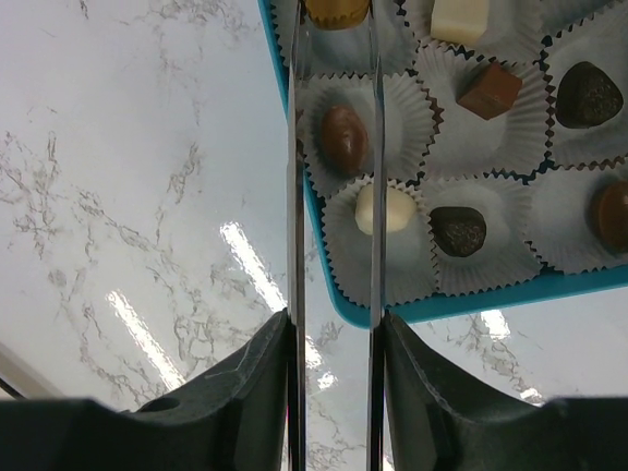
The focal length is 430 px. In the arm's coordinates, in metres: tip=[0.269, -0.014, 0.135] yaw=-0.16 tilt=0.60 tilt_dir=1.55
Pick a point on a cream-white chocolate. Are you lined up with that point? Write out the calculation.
Cream-white chocolate: at (460, 21)
Going straight down, the gripper lands at: (355, 245)
Gap right in the picture ≈ 0.052 m
Gap up in the picture ≈ 0.118 m
Picture right, in the arm's axes = (cos(yaw), sin(yaw)) = (cos(-0.16), sin(-0.16)) = (0.987, -0.159)
Picture up, in the arm's axes = (-sin(yaw), cos(yaw)) = (0.159, 0.987)
Move = gap right · picture right + gap up · picture up = 0.052 · (0.987, -0.159) + 0.118 · (0.159, 0.987) = (0.070, 0.108) m
Goal = tip + move = (0.269, -0.014) + (0.070, 0.108) = (0.339, 0.094) m
Distance to move = √(0.070² + 0.108²) = 0.129 m
Lined up (within 0.02 m)? 0.129 ≥ 0.02, so no
